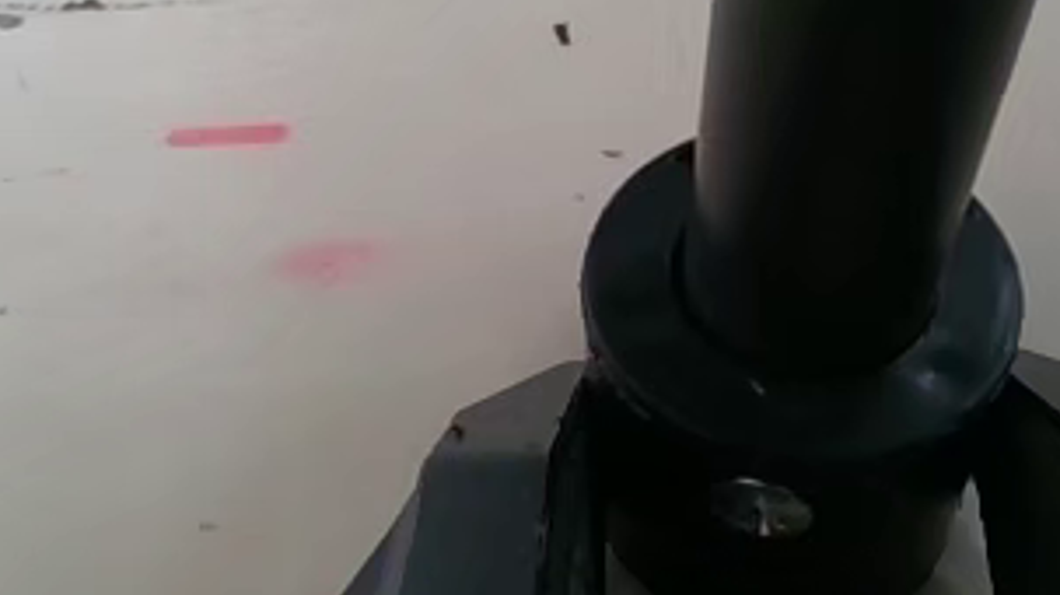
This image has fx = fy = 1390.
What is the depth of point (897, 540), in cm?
8.9
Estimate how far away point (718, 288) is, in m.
0.08
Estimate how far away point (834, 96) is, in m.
0.07
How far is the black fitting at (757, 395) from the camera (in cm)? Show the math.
Actual size ≈ 2.3 cm
Edges: (597, 364), (968, 437)
Size in pixels = √((968 − 597)² + (437 − 364)²) = 378 px
Distance from the camera = focal length × actual size / size in pixels = 1390 × 2.3 / 378 = 8.5 cm
